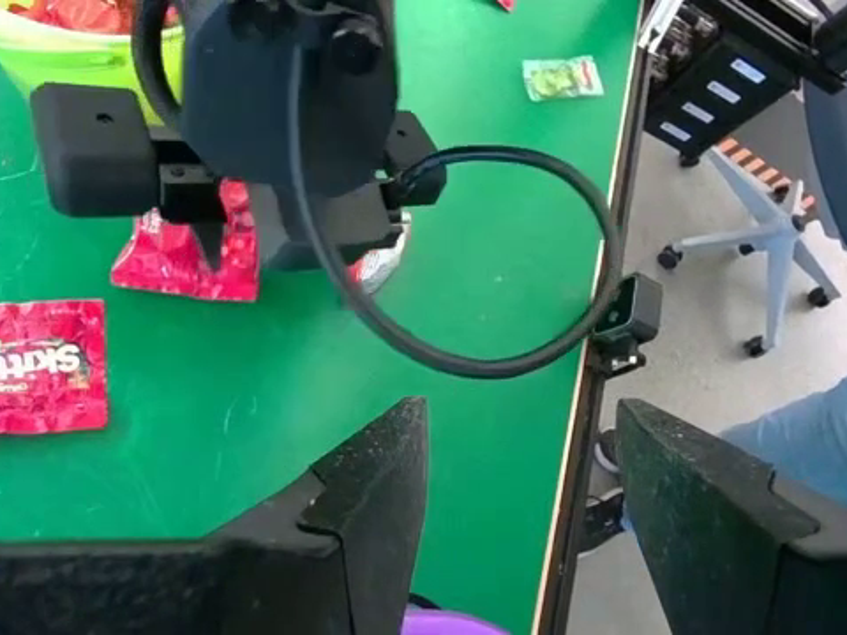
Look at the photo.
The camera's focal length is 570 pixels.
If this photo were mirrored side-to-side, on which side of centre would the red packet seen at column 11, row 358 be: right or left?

right

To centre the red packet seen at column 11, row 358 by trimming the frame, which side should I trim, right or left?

right

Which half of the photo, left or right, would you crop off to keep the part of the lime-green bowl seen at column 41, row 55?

right

